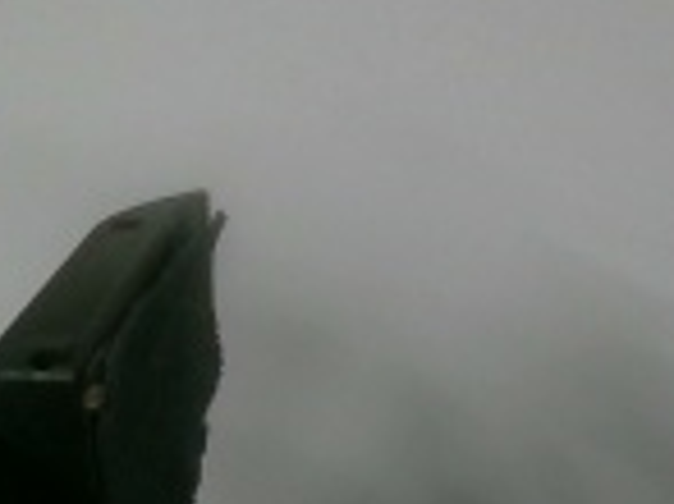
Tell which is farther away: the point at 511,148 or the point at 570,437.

The farther one is the point at 511,148.

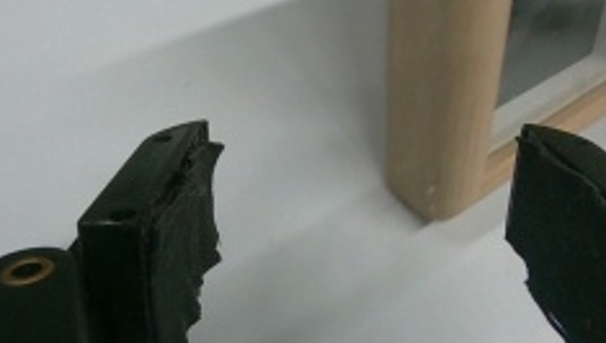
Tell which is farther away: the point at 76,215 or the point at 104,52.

The farther one is the point at 104,52.

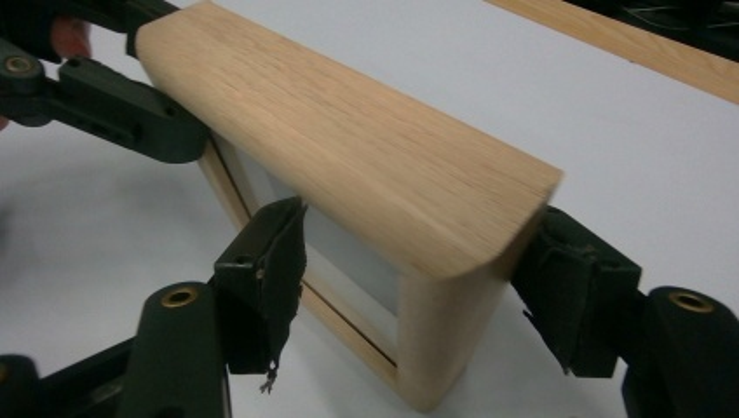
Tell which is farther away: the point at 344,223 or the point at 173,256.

The farther one is the point at 173,256.

